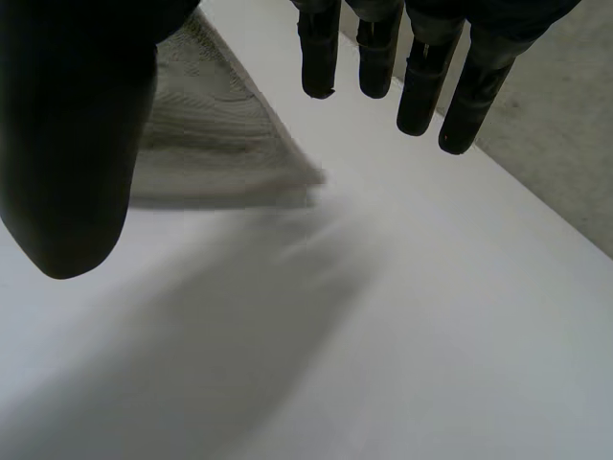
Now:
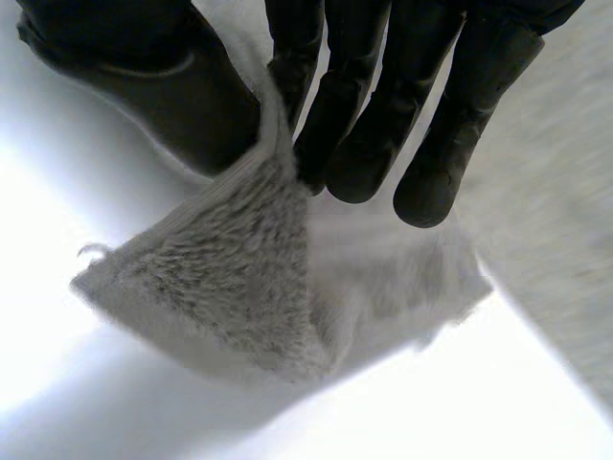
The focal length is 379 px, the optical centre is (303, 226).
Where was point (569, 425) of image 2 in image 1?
out of view
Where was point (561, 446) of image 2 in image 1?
out of view
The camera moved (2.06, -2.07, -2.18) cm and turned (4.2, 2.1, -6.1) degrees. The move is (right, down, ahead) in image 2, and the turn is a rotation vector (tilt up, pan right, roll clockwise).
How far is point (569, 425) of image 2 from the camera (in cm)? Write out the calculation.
Match in image 1: out of view, so can't triangulate
Depth by eye ~ 39.1 cm
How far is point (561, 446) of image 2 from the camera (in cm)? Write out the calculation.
Match in image 1: out of view, so can't triangulate
Depth by eye ~ 35.9 cm
